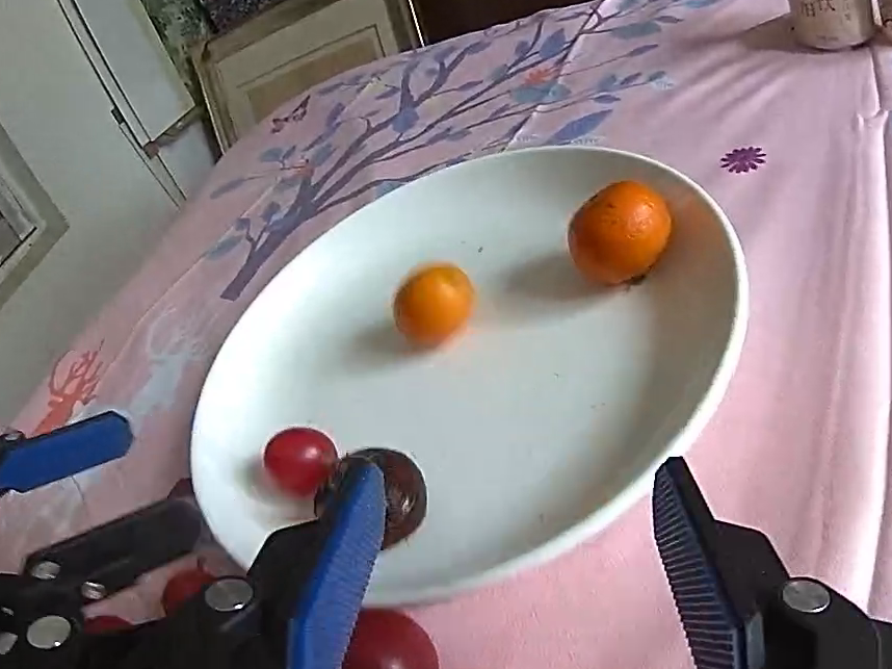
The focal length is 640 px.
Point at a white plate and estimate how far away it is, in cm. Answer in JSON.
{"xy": [536, 426], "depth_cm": 24.7}
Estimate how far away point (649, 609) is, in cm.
18.2
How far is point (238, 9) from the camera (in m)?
1.445
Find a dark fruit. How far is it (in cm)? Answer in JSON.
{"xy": [403, 482], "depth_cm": 21.9}
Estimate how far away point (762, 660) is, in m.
0.070
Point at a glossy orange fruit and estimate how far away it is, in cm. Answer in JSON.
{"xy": [433, 303], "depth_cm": 28.2}
